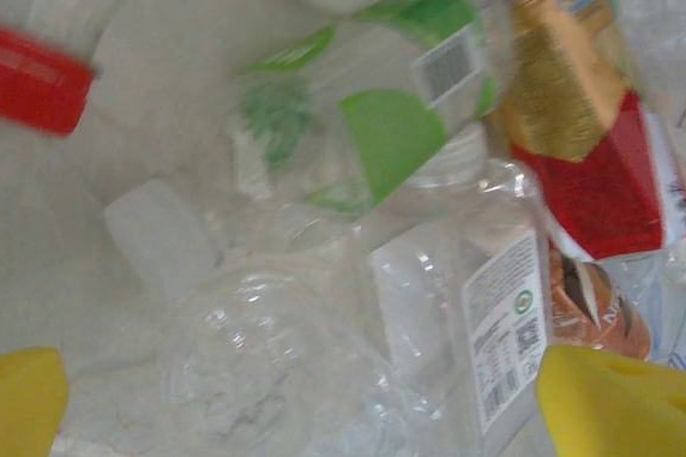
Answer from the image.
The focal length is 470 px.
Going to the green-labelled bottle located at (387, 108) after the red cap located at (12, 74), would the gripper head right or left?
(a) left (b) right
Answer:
(b) right
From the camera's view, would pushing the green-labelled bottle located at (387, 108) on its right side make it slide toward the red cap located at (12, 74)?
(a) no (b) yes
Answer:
(b) yes
